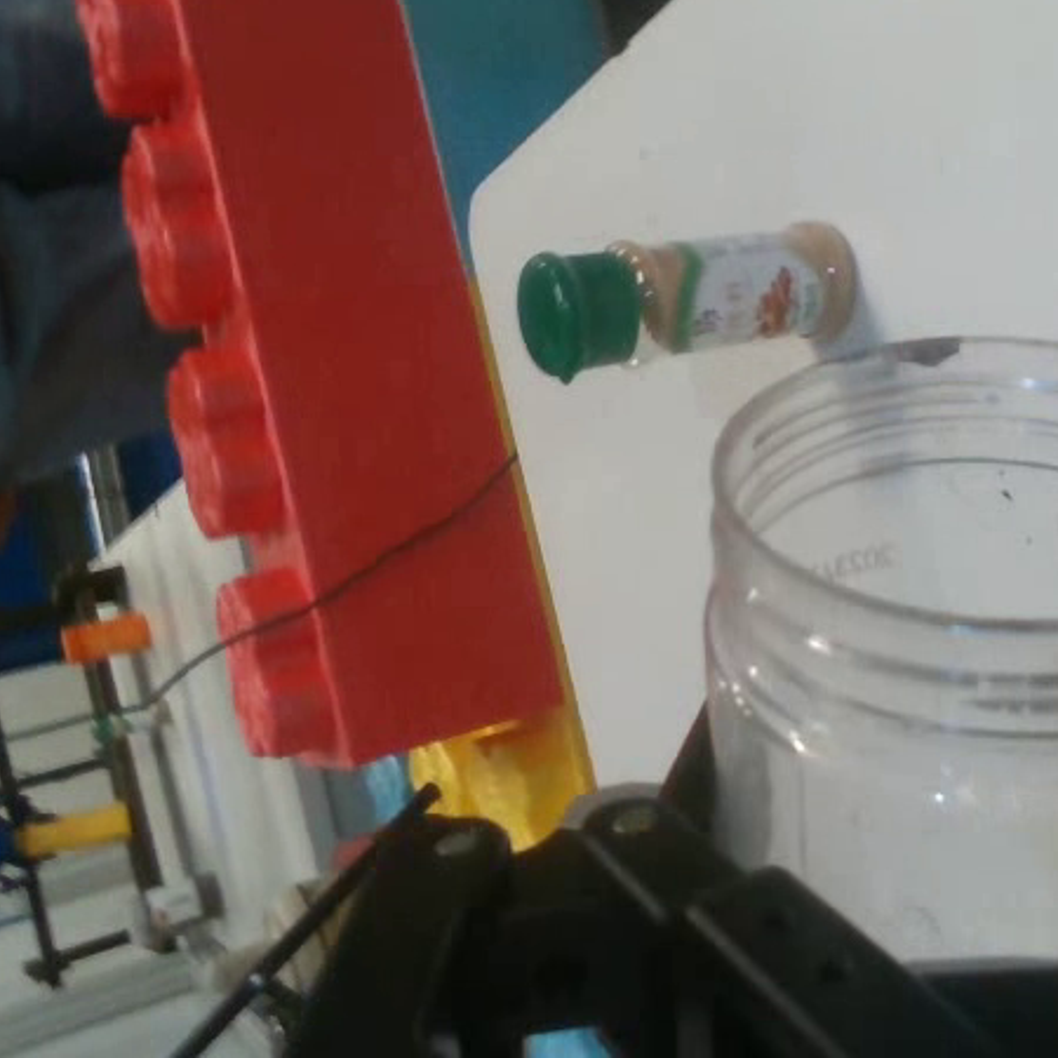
(1) Width across the green cap @ (579, 299), please.
Solution: It's about 3.6 cm across.
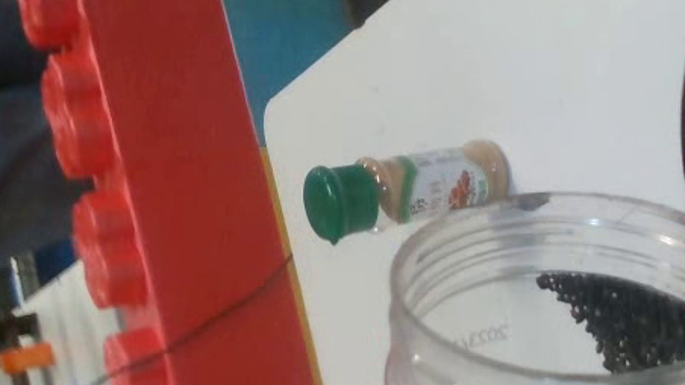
(2) Width across the bottle @ (412, 187), please.
Solution: It's about 3.1 cm across.
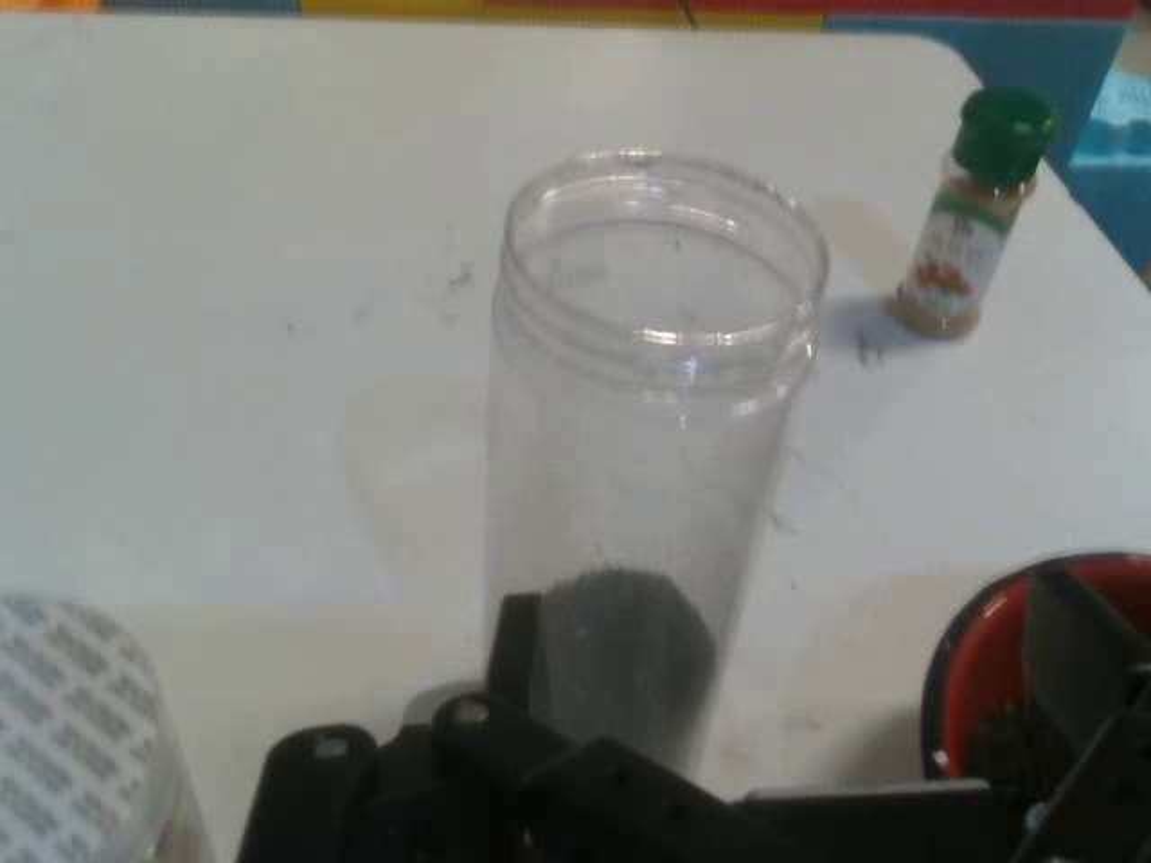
(3) Width across the spice bottle @ (1004, 135), please.
Solution: It's about 3.1 cm across.
